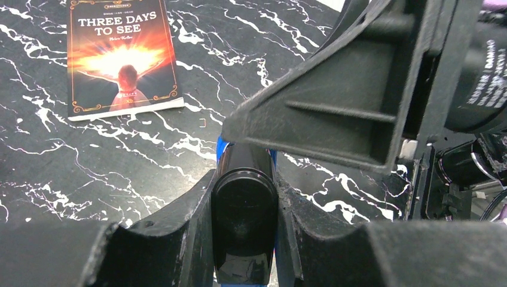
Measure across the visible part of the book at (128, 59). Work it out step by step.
True span ≈ 14.5 cm
Opposite edges: (67, 60), (175, 59)
Apparent span = √((175 - 67)² + (60 - 59)²) = 108 px
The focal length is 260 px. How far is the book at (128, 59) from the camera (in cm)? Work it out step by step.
Depth = focal length × true span / apparent span = 260 × 14.5 / 108 = 34.9 cm
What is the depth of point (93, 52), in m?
0.361
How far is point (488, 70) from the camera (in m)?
0.118
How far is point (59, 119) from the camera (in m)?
0.325
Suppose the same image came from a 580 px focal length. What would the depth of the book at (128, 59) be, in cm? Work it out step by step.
Depth = focal length × true span / apparent span = 580 × 14.5 / 108 = 77.9 cm
